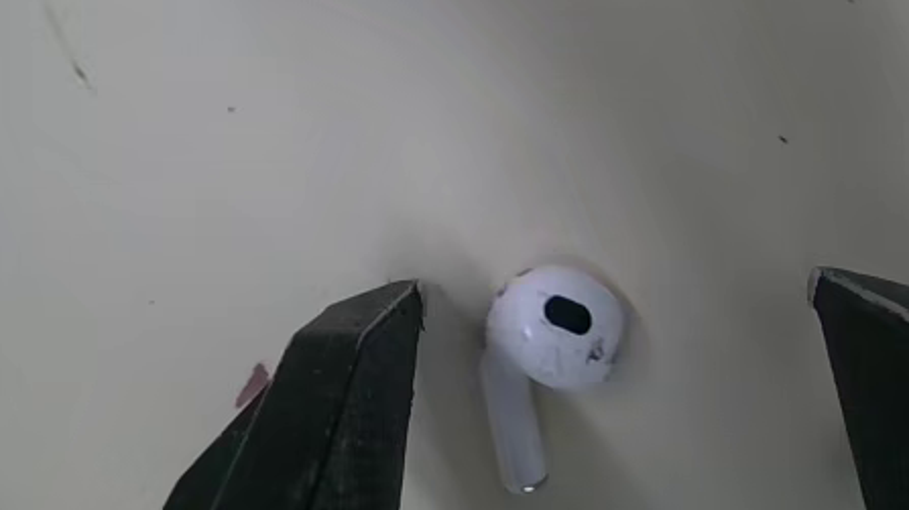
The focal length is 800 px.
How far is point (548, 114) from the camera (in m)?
0.10
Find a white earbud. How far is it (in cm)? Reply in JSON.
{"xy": [556, 326], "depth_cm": 10.1}
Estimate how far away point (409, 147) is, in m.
0.10
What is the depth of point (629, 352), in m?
0.11
